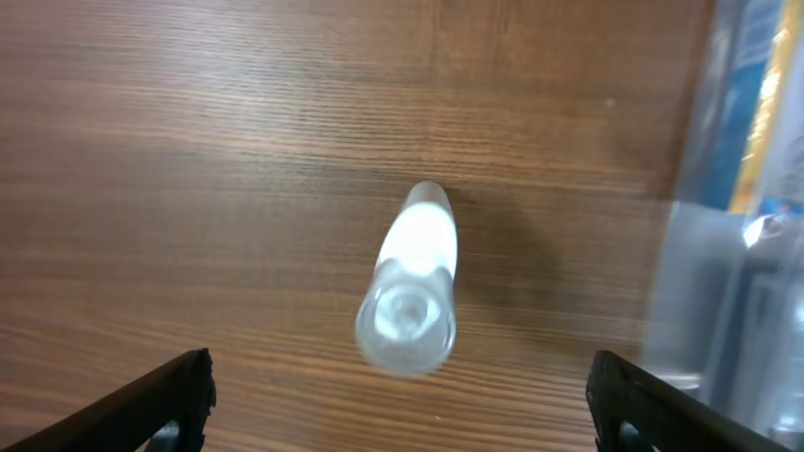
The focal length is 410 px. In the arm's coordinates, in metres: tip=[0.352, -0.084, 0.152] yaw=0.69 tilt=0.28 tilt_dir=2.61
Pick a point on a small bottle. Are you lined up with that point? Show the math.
Small bottle: at (406, 315)
Spot straight below the gripper: (408, 328)
Gap right in the image ≈ -0.001 m
Gap up in the image ≈ 0.003 m
Image right, in the arm's axes = (cos(yaw), sin(yaw)) = (cos(0.69), sin(0.69)) = (0.771, 0.637)
Image up, in the arm's axes = (-sin(yaw), cos(yaw)) = (-0.637, 0.771)
Move = gap right * image right + gap up * image up = -0.001 * (0.771, 0.637) + 0.003 * (-0.637, 0.771) = (-0.003, 0.002) m
Target = tip + move = (0.352, -0.084) + (-0.003, 0.002) = (0.349, -0.082) m
Length of the move = sqrt((-0.003)^2 + 0.002^2) = 0.004 m
Lined up (within 0.02 m)? 0.004 < 0.02, so yes
